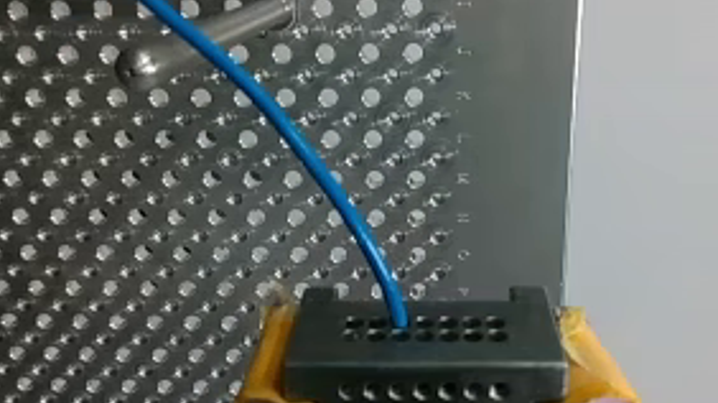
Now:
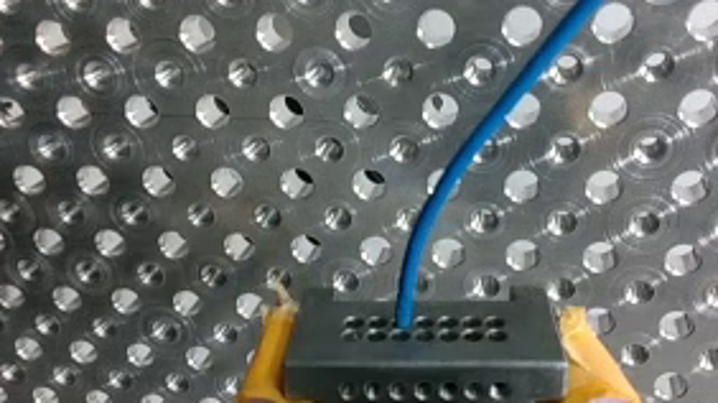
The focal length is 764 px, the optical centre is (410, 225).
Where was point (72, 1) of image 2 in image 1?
out of view
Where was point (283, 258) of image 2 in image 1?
[62, 293]
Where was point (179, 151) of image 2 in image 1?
[3, 236]
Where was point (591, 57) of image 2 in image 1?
[204, 193]
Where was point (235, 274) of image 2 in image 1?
[36, 302]
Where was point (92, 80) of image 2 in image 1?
out of view
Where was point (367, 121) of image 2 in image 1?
[102, 221]
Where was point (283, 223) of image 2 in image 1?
[61, 274]
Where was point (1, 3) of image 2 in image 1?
out of view
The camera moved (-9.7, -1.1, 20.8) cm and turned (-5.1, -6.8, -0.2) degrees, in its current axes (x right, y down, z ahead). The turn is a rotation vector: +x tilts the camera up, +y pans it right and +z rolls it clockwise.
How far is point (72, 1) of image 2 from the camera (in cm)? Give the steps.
Match in image 1: out of view, so can't triangulate
Estimated depth: about 19.4 cm
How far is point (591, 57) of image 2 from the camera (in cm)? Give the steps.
Match in image 1: (204, 193)
Lens distortion: small
Corrected for the turn = (204, 193) rotated by (5.1, 6.8, 0.2) degrees = (298, 125)
Shift in x = 298 - 591 = -293 px
Pixels from centre = 298 - 410 = -112 px
Depth = (focal length * move right - pixels from centre * move ahead) / shift = (764 * (-9.7) - (-112) * 20.8) / (-293) = (-7410.8 - (-2329.6)) / (-293) = -5081.2 / (-293) = 17.3 cm
